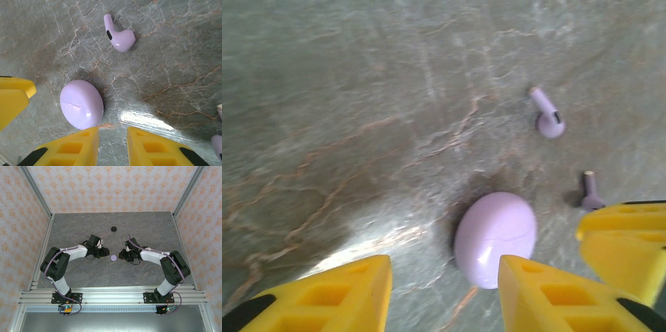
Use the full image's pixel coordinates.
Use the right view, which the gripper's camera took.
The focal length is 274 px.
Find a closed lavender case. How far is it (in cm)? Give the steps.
Location: (494, 239)
Edge pixels: (459, 269), (529, 205)
Size in the image = √((529 − 459)² + (269 − 205)²) = 95 px
Physical size ≈ 4.7 cm
Distance = focal length × physical size / size in the image = 274 × 4.7 / 95 = 13.6 cm
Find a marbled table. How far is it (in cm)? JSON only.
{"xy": [326, 104], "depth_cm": 9.0}
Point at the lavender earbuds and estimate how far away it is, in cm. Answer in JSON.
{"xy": [547, 114], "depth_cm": 14.9}
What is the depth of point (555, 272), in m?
0.073
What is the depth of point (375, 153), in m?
0.104
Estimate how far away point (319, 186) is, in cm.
9.4
